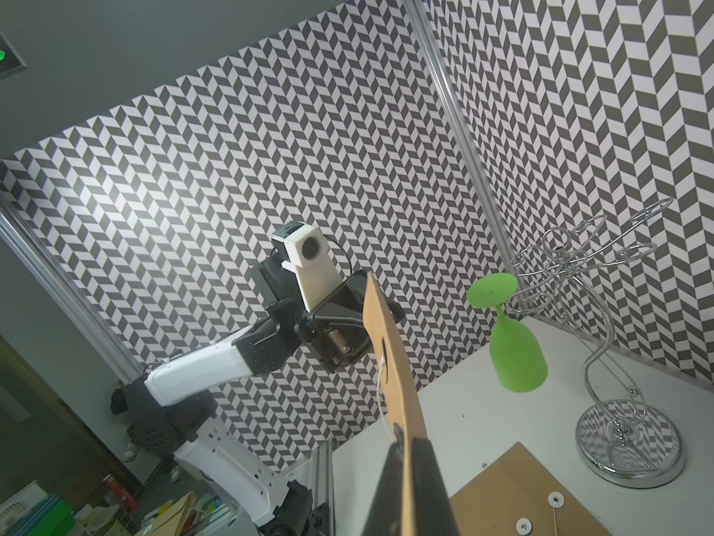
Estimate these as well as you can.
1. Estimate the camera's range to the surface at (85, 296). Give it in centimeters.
76.0
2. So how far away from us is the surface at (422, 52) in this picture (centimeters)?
79.1
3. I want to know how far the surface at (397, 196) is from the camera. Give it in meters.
0.834
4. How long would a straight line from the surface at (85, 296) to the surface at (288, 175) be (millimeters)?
540
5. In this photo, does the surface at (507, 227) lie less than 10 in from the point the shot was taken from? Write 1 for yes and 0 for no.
0
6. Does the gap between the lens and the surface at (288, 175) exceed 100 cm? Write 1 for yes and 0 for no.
0
